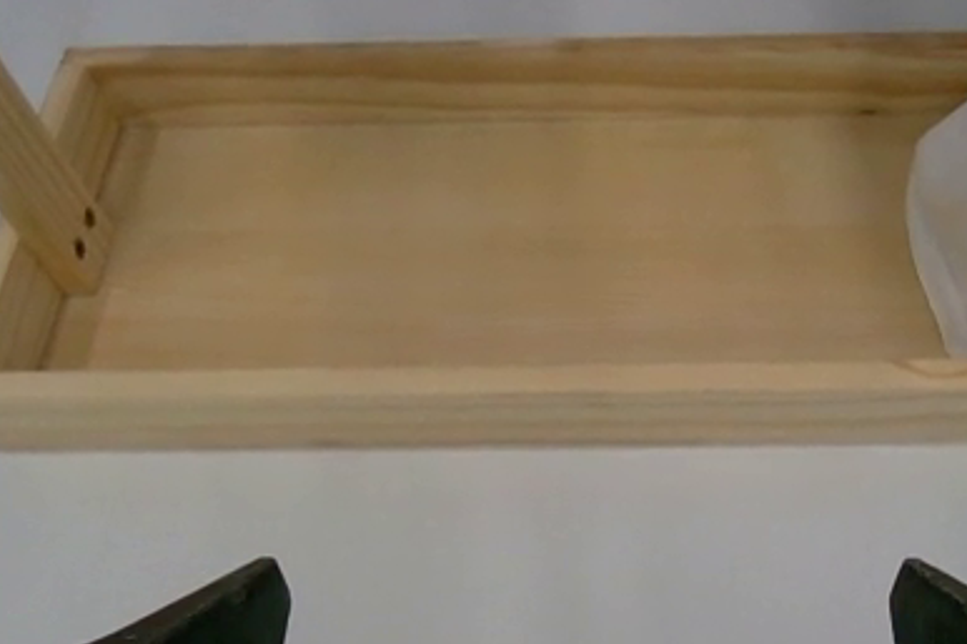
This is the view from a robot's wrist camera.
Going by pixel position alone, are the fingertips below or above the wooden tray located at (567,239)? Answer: Below.
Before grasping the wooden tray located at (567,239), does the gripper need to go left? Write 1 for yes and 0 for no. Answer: 1
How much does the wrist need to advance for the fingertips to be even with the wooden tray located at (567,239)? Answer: 35.5 cm.
